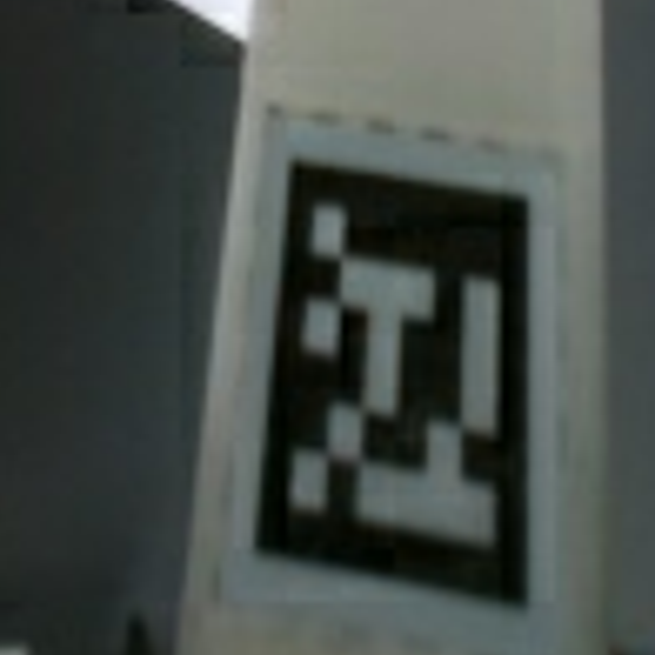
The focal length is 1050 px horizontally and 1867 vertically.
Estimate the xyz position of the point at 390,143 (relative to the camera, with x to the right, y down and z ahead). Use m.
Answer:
(0.005, -0.008, 0.078)

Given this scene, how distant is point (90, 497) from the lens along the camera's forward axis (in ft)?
1.050

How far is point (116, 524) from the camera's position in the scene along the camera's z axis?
0.326 m

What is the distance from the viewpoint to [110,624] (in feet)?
1.183

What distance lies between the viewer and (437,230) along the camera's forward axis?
77 millimetres

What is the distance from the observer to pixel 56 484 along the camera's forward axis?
317 mm

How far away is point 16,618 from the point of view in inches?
14.32

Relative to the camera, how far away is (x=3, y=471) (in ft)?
1.035

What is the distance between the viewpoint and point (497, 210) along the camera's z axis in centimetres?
7.7

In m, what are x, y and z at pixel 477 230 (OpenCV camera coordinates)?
(0.011, -0.004, 0.077)

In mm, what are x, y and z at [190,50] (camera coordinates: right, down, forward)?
(-30, -34, 225)

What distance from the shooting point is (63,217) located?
0.255 m
